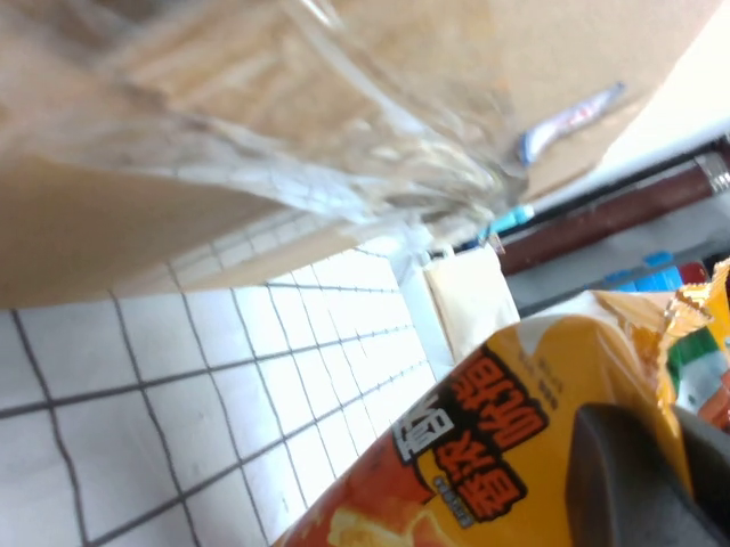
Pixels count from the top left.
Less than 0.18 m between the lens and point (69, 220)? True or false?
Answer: True.
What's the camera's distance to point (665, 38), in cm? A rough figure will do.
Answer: The depth is 13 cm.
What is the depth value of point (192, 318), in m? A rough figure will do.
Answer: The depth is 0.28 m.
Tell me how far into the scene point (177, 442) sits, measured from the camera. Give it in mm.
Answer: It's about 238 mm away.
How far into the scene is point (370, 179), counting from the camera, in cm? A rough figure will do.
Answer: Estimated at 14 cm.
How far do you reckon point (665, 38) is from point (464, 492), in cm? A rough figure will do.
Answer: They're about 9 cm apart.
